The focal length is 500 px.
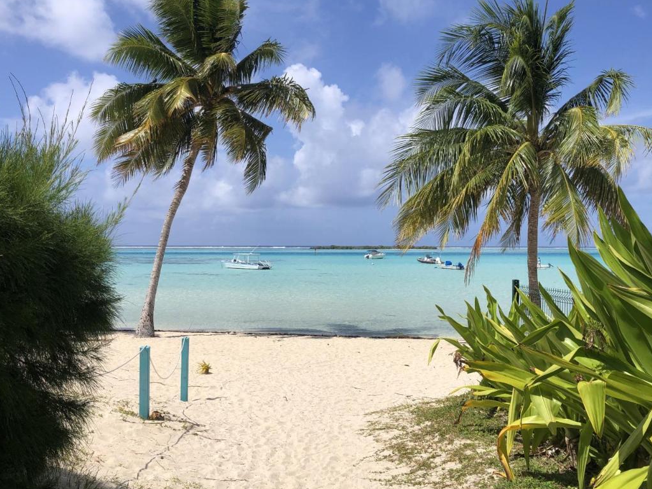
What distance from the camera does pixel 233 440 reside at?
5954 millimetres

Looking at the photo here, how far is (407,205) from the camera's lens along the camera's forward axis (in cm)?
1125

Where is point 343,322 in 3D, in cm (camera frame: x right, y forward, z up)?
(75, 2104, -332)

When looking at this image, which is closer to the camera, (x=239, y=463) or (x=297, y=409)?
(x=239, y=463)

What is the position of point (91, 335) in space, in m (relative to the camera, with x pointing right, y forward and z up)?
(-1.44, 3.03, -0.56)

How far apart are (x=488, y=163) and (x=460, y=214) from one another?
4.11ft

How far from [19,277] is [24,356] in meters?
0.49

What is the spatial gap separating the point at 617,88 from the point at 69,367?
11046 millimetres

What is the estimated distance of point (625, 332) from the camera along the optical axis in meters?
2.59

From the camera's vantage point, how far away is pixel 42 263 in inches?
98.7

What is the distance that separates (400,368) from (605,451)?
23.0 feet

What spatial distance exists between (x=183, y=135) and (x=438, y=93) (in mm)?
7643

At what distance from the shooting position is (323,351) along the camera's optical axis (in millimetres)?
12709

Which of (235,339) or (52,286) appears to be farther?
(235,339)

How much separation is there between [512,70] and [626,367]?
9.15m

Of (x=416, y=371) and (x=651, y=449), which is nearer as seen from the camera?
(x=651, y=449)

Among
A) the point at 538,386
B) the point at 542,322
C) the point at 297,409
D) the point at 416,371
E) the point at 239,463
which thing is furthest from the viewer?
the point at 416,371

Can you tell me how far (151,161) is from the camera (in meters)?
14.6

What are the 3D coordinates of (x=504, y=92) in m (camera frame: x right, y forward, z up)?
(3.84, 10.71, 3.28)

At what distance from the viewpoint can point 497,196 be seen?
9433mm

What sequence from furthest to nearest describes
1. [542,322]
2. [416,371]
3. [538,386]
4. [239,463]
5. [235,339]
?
1. [235,339]
2. [416,371]
3. [239,463]
4. [542,322]
5. [538,386]

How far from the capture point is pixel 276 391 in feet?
27.9

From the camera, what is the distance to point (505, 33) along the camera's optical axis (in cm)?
1088
